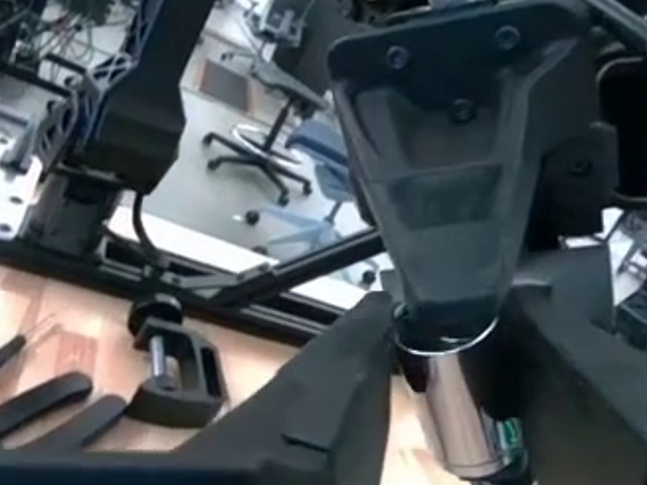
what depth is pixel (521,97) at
about 0.128 m
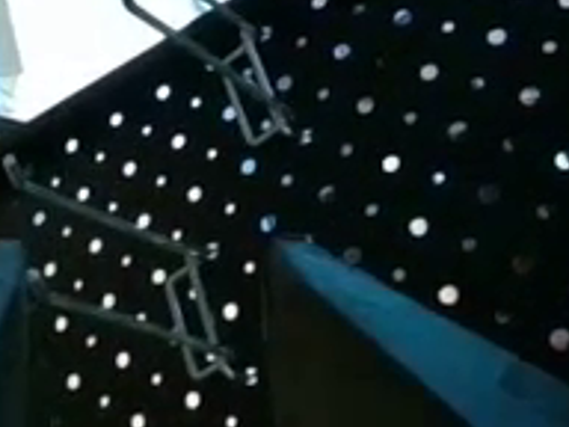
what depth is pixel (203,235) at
about 0.378 m
